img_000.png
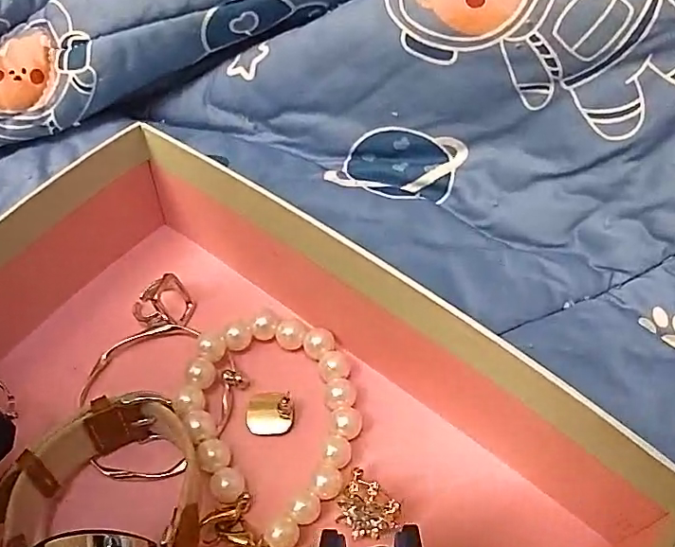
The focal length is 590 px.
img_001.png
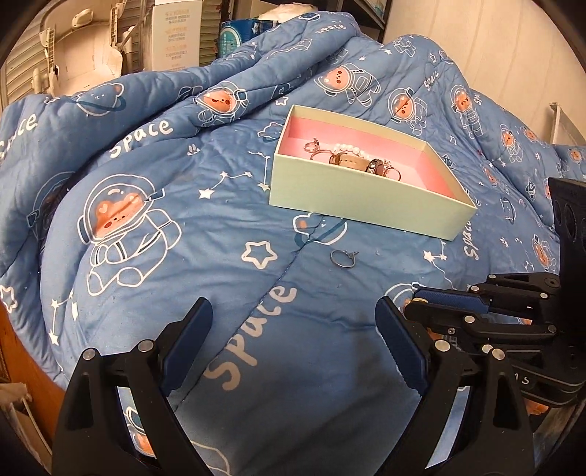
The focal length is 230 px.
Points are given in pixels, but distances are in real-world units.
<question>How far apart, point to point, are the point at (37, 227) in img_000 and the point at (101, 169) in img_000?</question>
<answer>Roughly 2.8 cm.</answer>
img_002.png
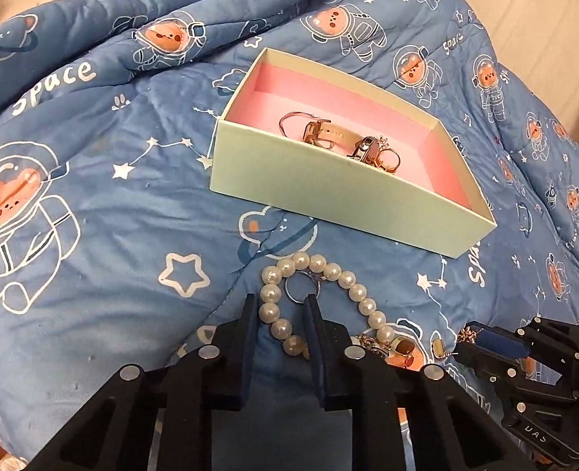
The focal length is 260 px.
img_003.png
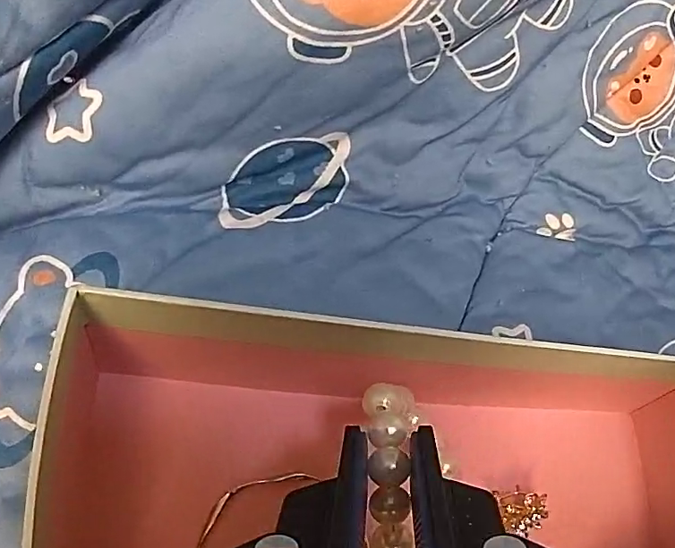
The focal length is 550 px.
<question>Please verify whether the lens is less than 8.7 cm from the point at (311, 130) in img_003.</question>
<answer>No.</answer>
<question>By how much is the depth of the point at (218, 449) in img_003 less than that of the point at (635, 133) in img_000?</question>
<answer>3.9 cm.</answer>
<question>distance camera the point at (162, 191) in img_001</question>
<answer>Roughly 16.2 cm.</answer>
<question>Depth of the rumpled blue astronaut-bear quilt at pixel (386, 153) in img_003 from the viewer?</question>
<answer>Roughly 20.6 cm.</answer>
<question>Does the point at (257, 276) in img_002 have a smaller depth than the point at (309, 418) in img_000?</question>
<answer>Yes.</answer>
